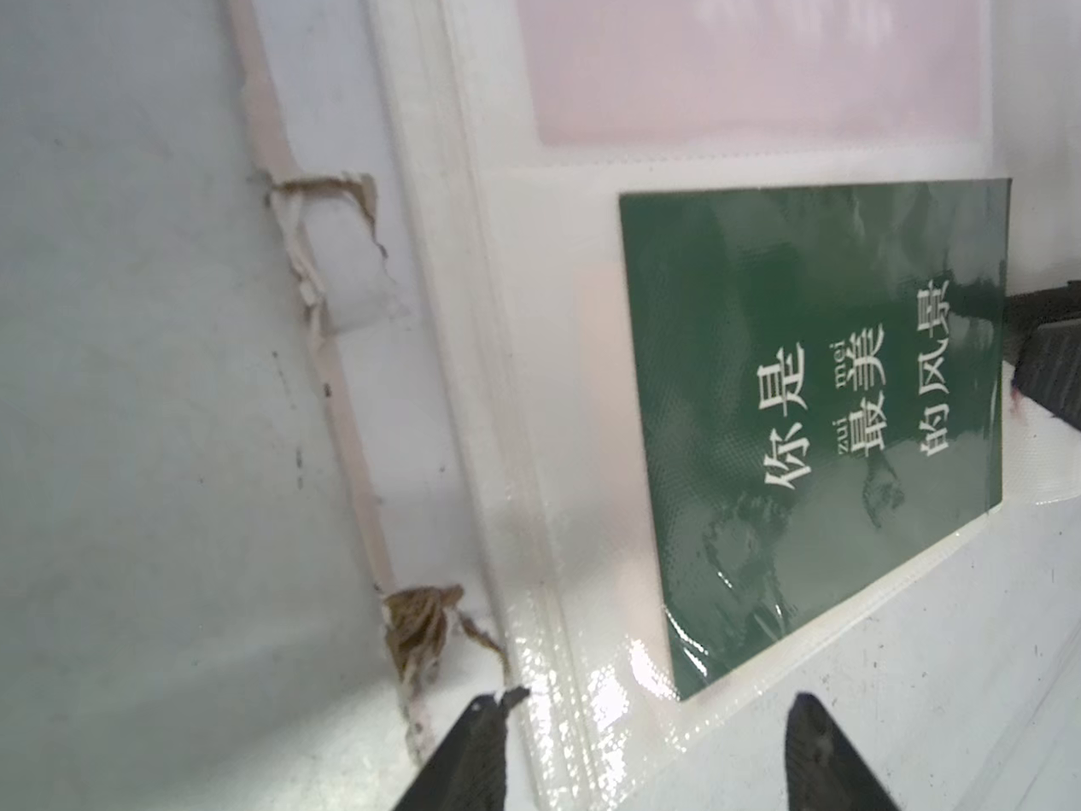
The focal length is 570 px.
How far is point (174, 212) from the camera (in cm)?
7.9
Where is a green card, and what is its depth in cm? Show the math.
Position in the image: (814, 304)
Opposite edges: (814, 186), (831, 606)
Apparent size = √((831 - 814)² + (606 - 186)²) = 420 px
True size ≈ 10.1 cm
Depth = focal length × true size / apparent size = 570 × 10.1 / 420 = 13.7 cm
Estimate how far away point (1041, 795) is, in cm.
27.4
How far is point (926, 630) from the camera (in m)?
0.201
